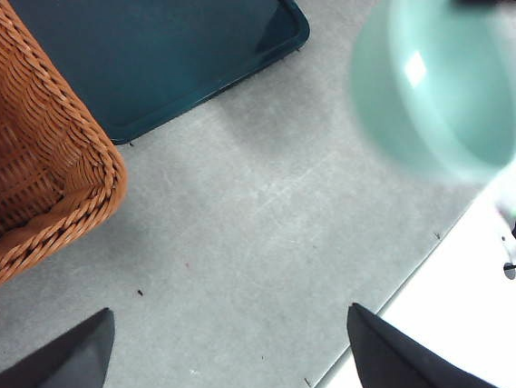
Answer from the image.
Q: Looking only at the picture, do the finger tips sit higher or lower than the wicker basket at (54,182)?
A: lower
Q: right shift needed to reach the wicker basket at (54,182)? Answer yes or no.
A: no
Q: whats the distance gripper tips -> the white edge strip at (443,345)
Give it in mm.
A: 364
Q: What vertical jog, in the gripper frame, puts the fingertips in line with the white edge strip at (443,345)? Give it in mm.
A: down: 189
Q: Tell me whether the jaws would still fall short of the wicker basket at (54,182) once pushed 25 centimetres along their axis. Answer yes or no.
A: no
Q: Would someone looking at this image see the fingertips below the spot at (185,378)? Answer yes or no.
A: no
